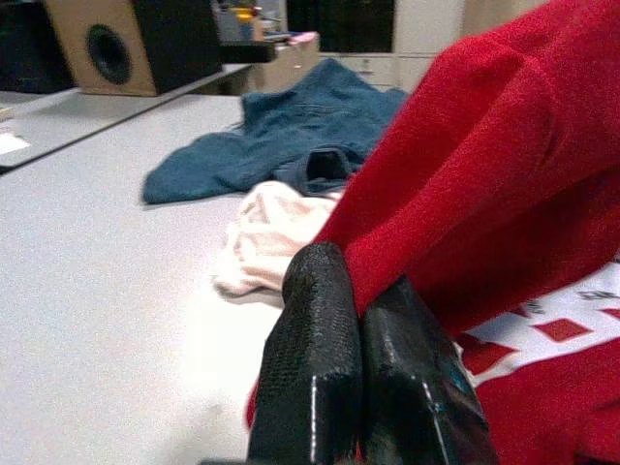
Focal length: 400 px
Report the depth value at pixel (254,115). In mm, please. 556 mm
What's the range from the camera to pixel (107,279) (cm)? 32.8 cm
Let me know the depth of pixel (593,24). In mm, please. 69 mm
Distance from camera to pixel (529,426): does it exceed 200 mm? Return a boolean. false
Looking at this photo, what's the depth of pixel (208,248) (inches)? 14.1 in
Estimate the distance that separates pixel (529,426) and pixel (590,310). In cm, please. 8.2 cm
